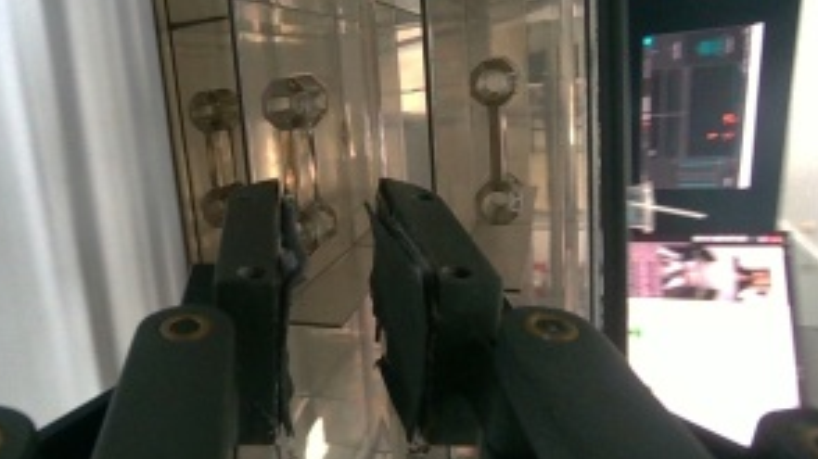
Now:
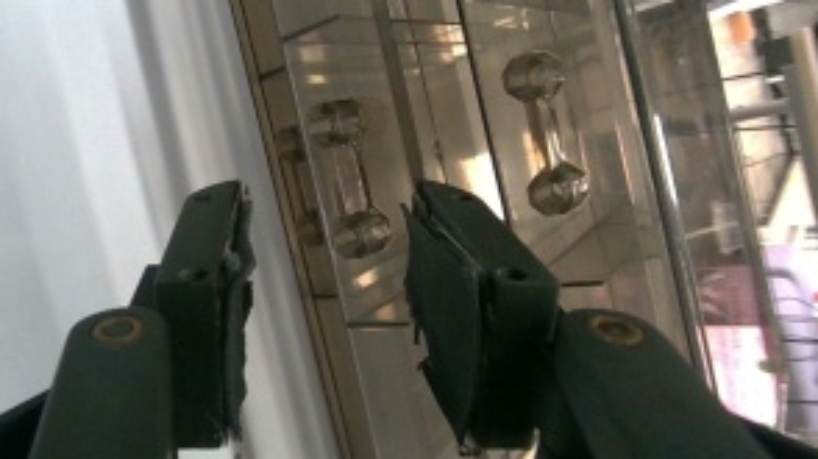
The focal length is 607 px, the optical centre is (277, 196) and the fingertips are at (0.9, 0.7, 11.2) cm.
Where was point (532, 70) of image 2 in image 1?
[496, 76]
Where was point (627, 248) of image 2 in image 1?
[555, 263]
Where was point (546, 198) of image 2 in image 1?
[490, 207]
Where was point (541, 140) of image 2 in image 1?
[495, 149]
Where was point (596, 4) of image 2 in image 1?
[564, 16]
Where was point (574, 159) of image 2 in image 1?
[516, 171]
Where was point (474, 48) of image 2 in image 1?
[431, 40]
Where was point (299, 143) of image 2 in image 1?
[221, 110]
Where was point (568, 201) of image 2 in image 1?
[508, 212]
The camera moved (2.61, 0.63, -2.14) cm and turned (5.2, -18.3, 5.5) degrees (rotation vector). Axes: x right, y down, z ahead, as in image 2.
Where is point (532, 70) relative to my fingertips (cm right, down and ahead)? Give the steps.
In image 1: (496, 76)
Lens distortion: small
Corrected for the turn = (496, 76) rotated by (-5.2, 18.3, -5.5) degrees = (733, 81)
Parallax in x = 733 − 532 = 201 px
Pixels from centre = 733 − 277 = 456 px
Depth = (focal length × move right − pixels from centre × move ahead) ÷ parallax = (607 × 2.61 − 456 × (-2.14)) ÷ 201 = (1584.27 − (-975.84)) ÷ 201 = 2560.11 ÷ 201 = 12.7 cm
Right of the camera = (x − centre x) × depth ÷ focal length = (532 − 277) × 12.7 ÷ 607 = 5.3 cm
Down from the camera = (y − centre y) × depth ÷ focal length = (70 − 196) × 12.7 ÷ 607 = -2.6 cm
From the fingertips = (right, down, depth) − fingertips = (5.3, -2.6, 12.7) − (0.9, 0.7, 11.2) = (4.4, -3.3, 1.5) cm
Between the fingers? no
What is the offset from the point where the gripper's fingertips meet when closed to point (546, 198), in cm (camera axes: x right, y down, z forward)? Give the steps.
In image 1: (490, 207)
Lens distortion: small
Corrected for the turn = (490, 207) rotated by (-5.2, 18.3, -5.5) degrees = (750, 235)
Parallax in x = 750 − 546 = 204 px
Pixels from centre = 750 − 277 = 473 px
Depth = (focal length × move right − pixels from centre × move ahead) ÷ parallax = (607 × 2.61 − 473 × (-2.14)) ÷ 204 = (1584.27 − (-1012.22)) ÷ 204 = 2596.49 ÷ 204 = 12.7 cm
Right of the camera = (x − centre x) × depth ÷ focal length = (546 − 277) × 12.7 ÷ 607 = 5.6 cm
Down from the camera = (y − centre y) × depth ÷ focal length = (198 − 196) × 12.7 ÷ 607 = 0.0 cm
From the fingertips = (right, down, depth) − fingertips = (5.6, 0.0, 12.7) − (0.9, 0.7, 11.2) = (4.7, -0.7, 1.5) cm
Between the fingers? no
